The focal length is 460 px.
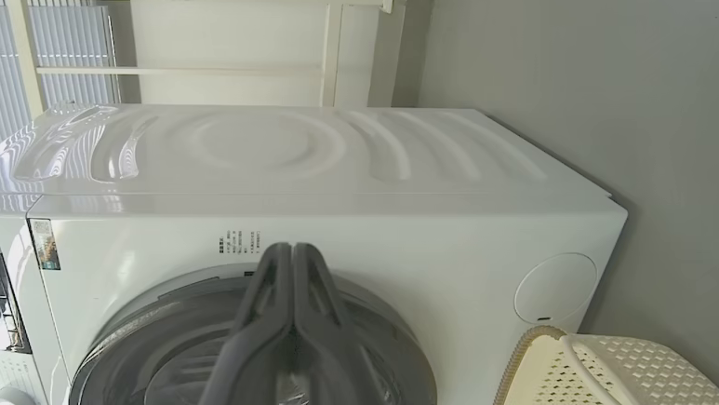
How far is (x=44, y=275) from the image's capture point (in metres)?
0.451

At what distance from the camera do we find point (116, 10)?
111.0 centimetres

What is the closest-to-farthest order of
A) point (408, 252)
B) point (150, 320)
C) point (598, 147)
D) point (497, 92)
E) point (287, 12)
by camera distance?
1. point (150, 320)
2. point (408, 252)
3. point (598, 147)
4. point (497, 92)
5. point (287, 12)

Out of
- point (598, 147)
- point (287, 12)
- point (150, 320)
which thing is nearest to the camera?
point (150, 320)

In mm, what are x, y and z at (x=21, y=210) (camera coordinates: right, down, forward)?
(-341, 10, 415)

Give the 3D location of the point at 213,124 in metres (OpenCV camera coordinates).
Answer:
(-0.208, -0.112, 0.631)

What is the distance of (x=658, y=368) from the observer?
0.457 meters

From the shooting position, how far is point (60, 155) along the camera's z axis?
0.511 meters

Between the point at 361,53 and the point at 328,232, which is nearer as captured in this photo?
the point at 328,232

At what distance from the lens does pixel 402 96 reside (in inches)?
49.81

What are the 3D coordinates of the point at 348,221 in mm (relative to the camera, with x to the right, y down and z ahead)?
(-13, 20, 503)

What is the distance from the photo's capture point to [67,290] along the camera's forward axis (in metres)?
0.468

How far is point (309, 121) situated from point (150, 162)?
0.251m

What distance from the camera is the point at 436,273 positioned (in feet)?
1.880

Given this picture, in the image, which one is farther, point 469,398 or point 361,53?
point 361,53

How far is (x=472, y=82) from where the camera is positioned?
1.006 meters

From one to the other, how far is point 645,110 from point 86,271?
660 millimetres

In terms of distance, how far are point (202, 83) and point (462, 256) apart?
977 mm

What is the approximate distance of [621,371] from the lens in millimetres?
440

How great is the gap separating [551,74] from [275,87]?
2.560ft

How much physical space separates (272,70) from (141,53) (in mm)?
368

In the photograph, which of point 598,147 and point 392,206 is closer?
point 392,206

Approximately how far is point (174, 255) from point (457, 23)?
865mm
